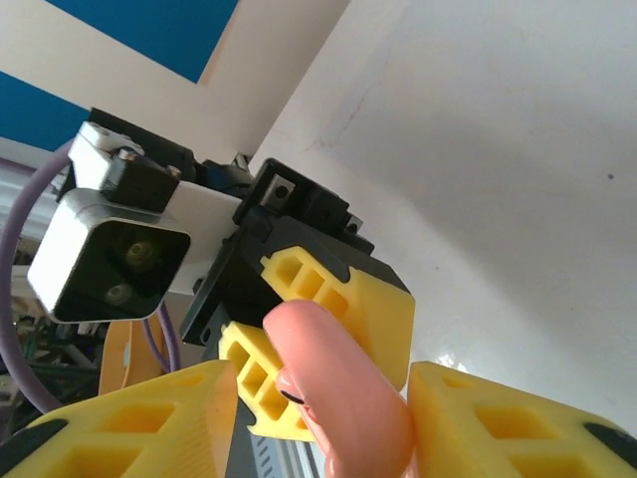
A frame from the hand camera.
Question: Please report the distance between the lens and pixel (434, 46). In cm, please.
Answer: 40.1 cm

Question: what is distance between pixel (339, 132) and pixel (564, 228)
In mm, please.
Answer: 305 mm

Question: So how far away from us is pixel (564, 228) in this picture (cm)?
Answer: 24.7 cm

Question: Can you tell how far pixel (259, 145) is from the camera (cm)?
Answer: 75.3 cm

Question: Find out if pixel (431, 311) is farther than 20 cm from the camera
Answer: Yes

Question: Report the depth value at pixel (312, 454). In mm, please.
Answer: 362 mm

